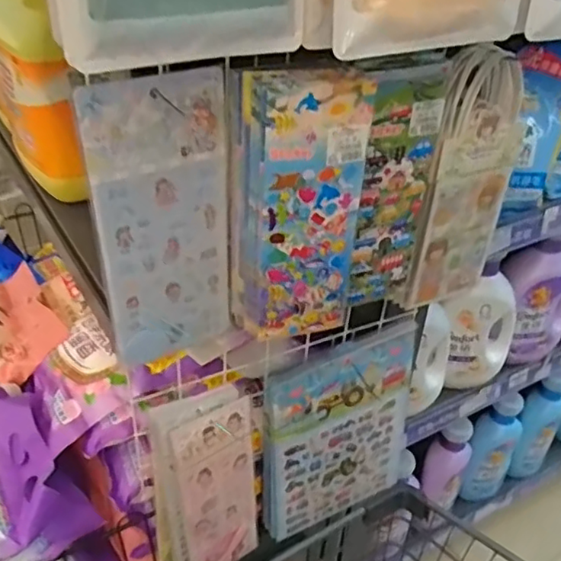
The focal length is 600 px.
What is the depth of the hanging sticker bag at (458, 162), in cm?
62.8
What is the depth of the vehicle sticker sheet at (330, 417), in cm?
85.8
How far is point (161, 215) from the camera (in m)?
0.53
